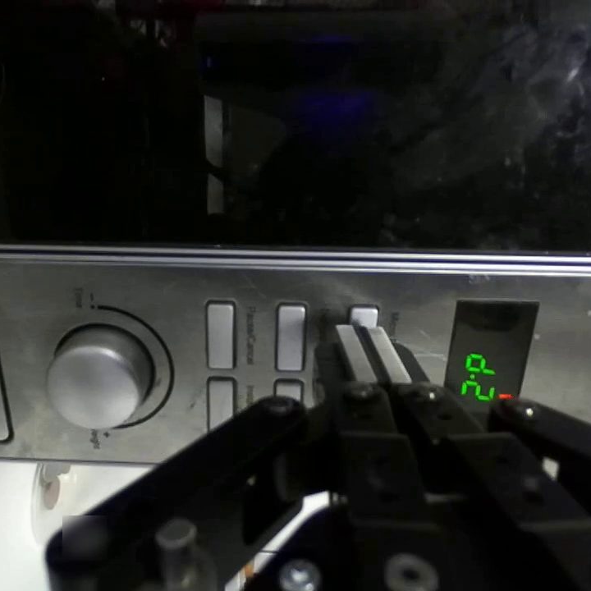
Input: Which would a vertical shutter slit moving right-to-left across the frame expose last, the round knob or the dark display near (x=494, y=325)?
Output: The round knob.
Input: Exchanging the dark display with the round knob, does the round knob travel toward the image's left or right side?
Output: Right.
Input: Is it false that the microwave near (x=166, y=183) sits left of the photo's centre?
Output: No.
